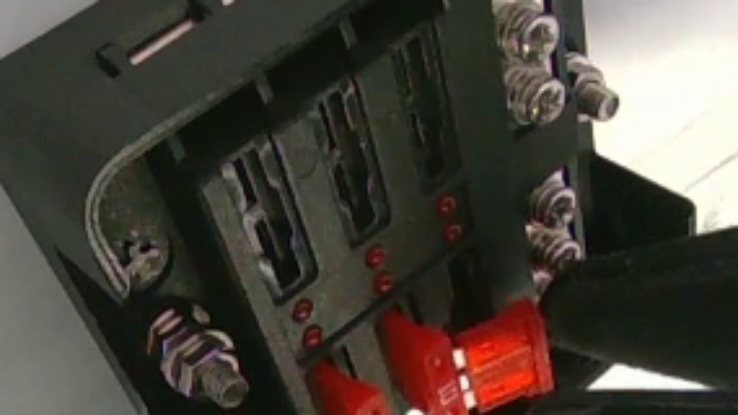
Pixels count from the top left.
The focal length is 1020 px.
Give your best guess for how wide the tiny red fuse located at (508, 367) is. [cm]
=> 1.3 centimetres
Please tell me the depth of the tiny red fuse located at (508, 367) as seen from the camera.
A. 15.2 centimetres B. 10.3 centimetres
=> A
